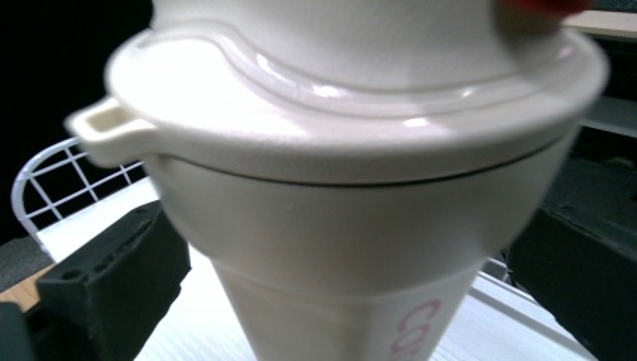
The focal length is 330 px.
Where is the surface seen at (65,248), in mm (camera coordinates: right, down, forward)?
(-164, 45, 210)

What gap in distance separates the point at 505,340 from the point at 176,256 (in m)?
0.17

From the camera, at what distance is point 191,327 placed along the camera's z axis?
0.17m

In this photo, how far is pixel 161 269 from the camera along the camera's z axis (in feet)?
0.23

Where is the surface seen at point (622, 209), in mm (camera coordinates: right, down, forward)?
(1291, 126, 1374)

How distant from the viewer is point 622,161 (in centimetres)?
166.2

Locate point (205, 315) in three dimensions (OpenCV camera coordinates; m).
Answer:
(-0.060, 0.072, 0.173)

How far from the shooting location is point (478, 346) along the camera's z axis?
0.16m

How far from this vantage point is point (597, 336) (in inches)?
2.60

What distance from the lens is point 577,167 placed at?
1612mm

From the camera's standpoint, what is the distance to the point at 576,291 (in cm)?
6.9

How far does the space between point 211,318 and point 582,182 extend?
187.6 centimetres

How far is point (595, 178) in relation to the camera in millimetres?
1548

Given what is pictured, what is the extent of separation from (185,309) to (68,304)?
0.446ft

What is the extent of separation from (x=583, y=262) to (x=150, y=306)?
0.09m

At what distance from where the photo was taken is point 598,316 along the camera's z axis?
0.07 meters
